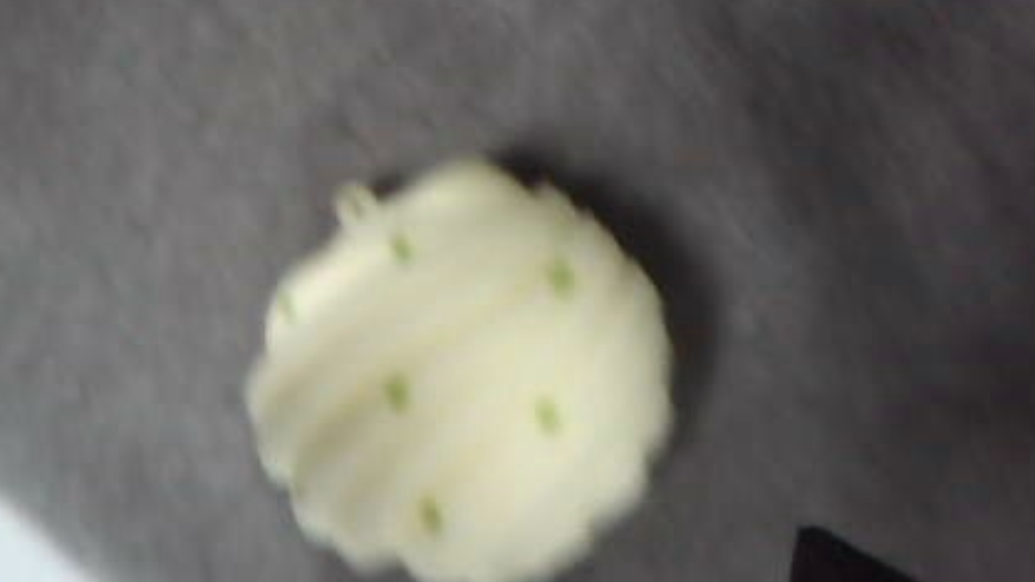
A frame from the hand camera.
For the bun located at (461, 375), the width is 56 millimeters.
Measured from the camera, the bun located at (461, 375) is 144 millimeters away.
